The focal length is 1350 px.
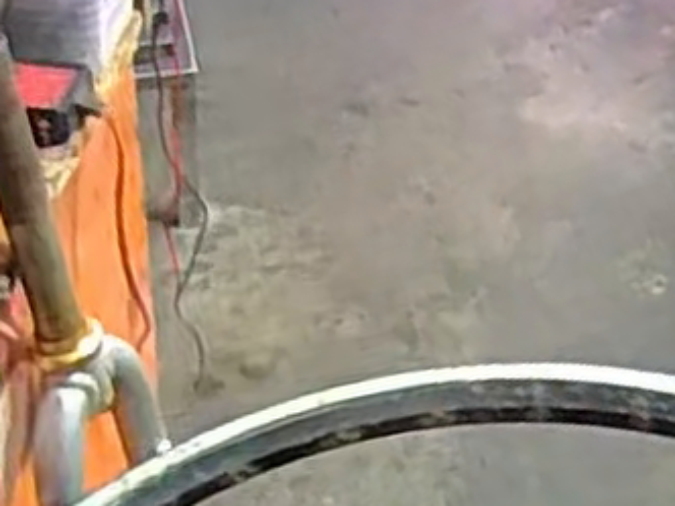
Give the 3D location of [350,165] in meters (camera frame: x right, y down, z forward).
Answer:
(0.016, -0.106, 1.631)

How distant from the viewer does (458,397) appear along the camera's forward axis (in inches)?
24.07

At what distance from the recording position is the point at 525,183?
5.321 feet

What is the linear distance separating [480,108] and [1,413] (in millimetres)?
1023

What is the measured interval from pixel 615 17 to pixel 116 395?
1217 mm

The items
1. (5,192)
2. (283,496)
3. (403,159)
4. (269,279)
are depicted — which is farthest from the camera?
(403,159)

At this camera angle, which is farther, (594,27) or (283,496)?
(594,27)

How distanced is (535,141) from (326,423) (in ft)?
3.701

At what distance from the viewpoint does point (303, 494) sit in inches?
49.63

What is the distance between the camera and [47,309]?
0.807 meters

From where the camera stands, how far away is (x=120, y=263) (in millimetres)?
1034

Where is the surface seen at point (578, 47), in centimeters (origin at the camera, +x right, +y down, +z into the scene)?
(33.6, -28.6, 185.0)

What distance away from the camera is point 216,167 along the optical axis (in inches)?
61.82

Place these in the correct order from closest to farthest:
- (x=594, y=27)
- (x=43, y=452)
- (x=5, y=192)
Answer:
(x=5, y=192) → (x=43, y=452) → (x=594, y=27)

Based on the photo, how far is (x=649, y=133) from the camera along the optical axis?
1696 millimetres

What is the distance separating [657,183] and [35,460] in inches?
37.85

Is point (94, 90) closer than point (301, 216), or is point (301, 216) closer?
point (94, 90)

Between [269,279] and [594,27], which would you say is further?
[594,27]

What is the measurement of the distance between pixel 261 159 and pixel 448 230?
0.238 meters

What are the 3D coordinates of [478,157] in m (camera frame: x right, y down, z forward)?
(0.175, -0.118, 1.659)

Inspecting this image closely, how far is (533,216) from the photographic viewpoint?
157.7 centimetres

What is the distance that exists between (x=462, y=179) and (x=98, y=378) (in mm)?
847

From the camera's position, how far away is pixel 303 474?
4.181 feet
